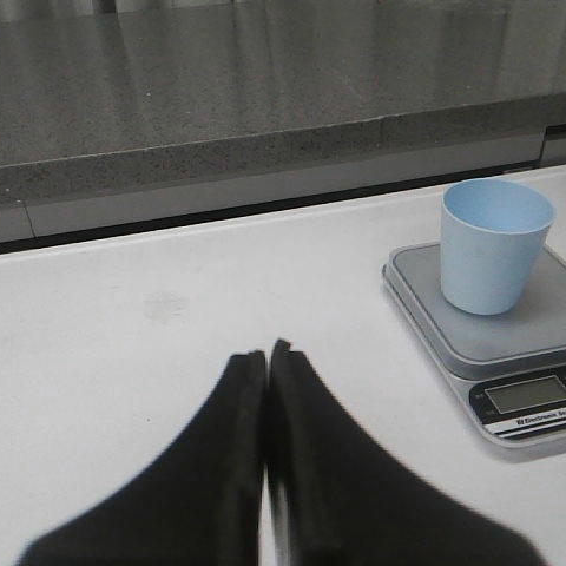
For the cup versus the scale seen at (546,370) in the camera frame, the vertical direction is up.
For horizontal centring in the image, the scale seen at (546,370) has to move to the left.
